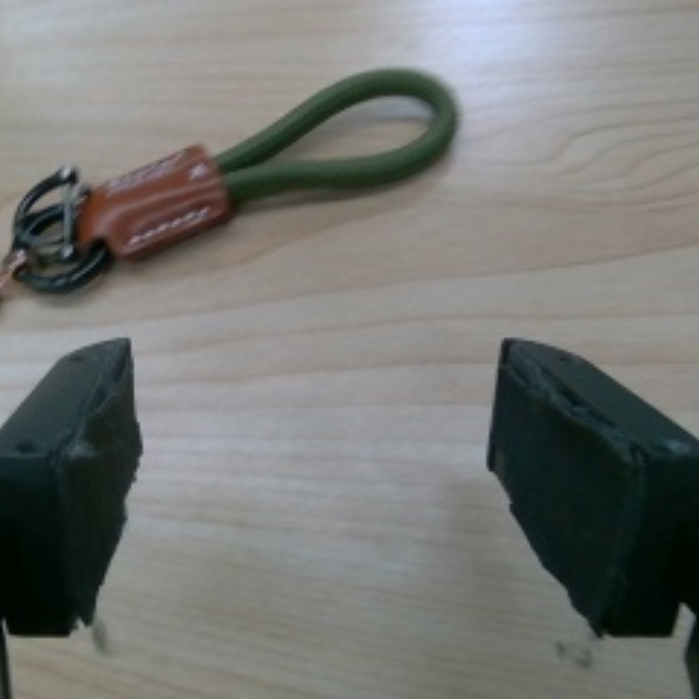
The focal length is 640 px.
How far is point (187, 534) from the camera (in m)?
0.131
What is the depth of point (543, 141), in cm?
16.3
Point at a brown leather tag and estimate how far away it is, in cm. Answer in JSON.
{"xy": [147, 211], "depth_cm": 15.8}
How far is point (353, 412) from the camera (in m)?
0.138
